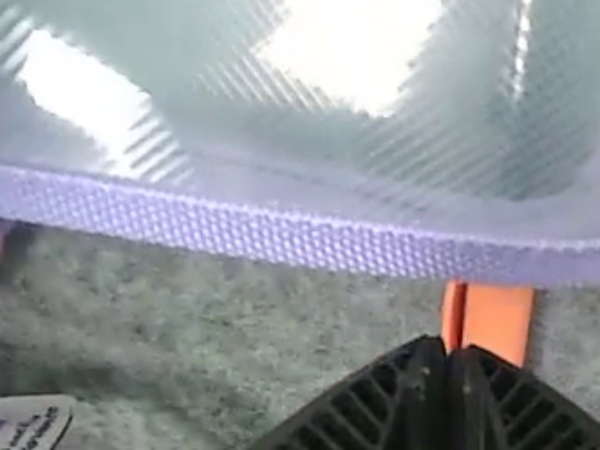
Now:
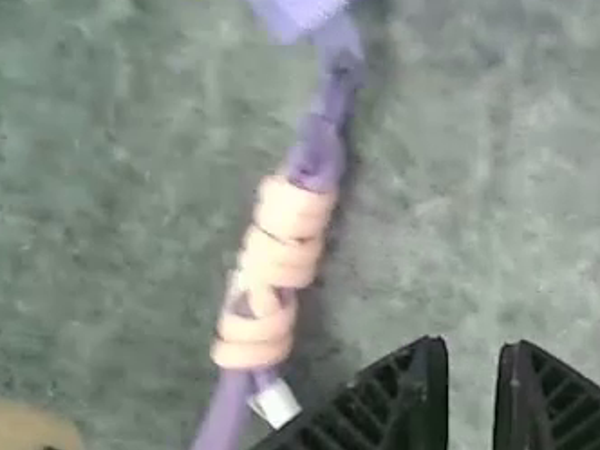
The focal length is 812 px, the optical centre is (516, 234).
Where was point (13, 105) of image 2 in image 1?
out of view
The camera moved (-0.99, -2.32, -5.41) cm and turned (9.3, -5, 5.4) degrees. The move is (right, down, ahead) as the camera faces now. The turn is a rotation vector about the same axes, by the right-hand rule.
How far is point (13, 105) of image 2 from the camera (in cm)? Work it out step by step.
In image 1: out of view, so can't triangulate
Depth by eye ≈ 18.4 cm
